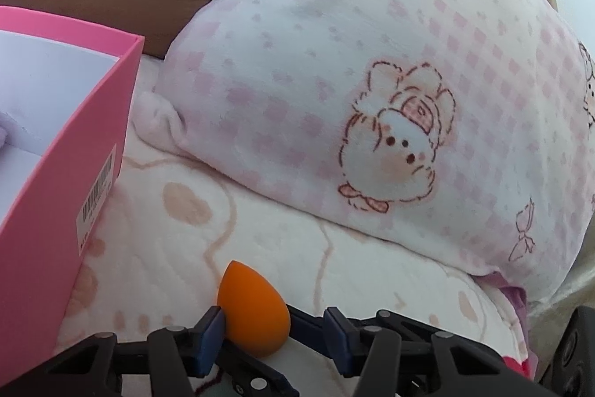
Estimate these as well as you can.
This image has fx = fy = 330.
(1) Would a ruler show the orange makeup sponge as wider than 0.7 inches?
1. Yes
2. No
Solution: 1.
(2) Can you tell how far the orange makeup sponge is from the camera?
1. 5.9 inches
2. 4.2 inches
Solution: 1.
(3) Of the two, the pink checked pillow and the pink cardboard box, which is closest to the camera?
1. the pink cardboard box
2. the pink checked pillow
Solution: 1.
